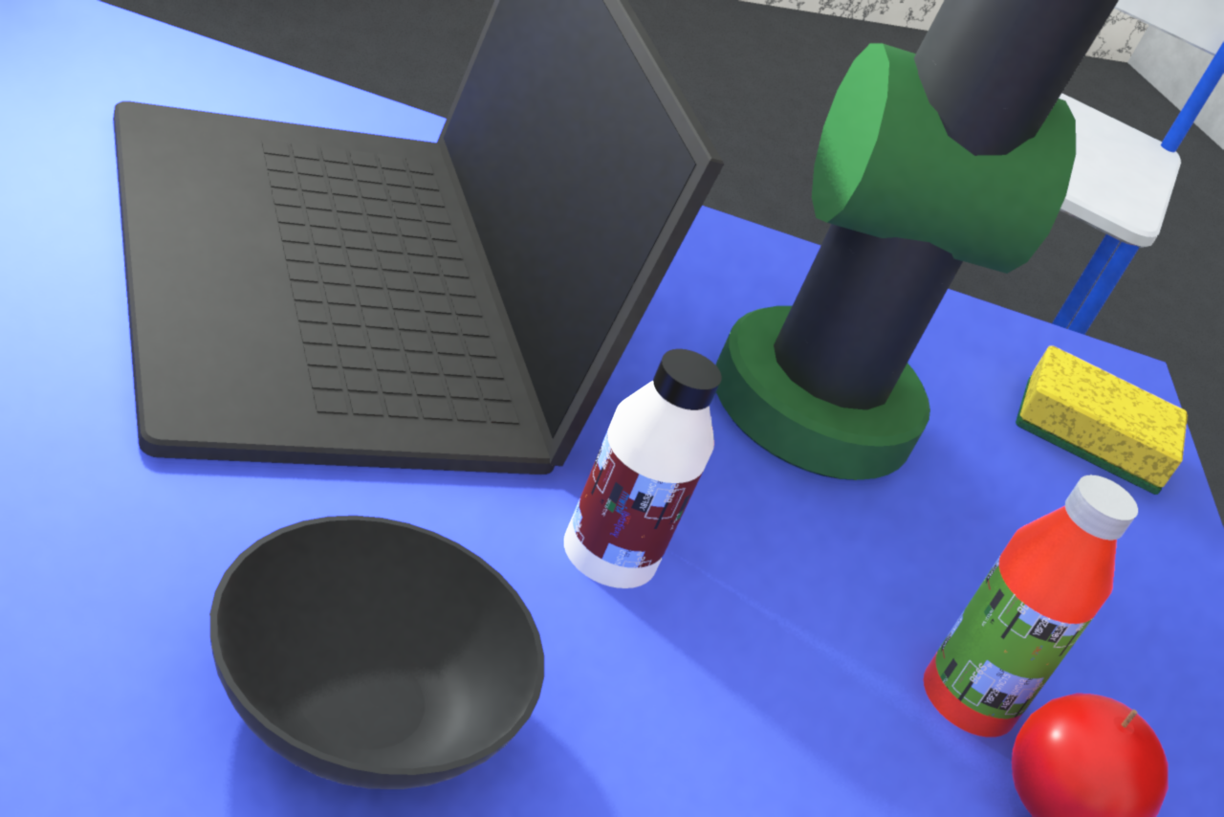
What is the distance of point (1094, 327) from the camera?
10.093 feet

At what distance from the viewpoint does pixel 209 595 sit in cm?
68.7

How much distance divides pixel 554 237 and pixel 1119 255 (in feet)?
5.71

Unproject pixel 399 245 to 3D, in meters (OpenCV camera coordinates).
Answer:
(-0.129, -0.099, 0.928)

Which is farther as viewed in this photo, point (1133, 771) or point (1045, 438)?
point (1045, 438)

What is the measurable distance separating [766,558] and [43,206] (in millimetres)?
453

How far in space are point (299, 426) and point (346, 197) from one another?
0.23m

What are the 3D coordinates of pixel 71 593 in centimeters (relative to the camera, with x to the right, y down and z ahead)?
(-23.5, 8.0, 66.3)

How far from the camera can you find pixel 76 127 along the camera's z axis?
3.082 ft

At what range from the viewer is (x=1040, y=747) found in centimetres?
71.5

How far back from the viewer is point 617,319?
0.77 metres

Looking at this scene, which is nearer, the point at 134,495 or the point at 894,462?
the point at 134,495

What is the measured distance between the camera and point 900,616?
828 mm

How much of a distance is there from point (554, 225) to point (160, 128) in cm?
27.3

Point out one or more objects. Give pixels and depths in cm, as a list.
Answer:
- laptop [410,257]: 92.2 cm
- bowl [375,651]: 68.7 cm

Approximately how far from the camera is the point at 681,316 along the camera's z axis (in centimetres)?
99.2

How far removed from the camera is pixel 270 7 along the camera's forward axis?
3016mm

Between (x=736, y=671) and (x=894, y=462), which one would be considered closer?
(x=736, y=671)
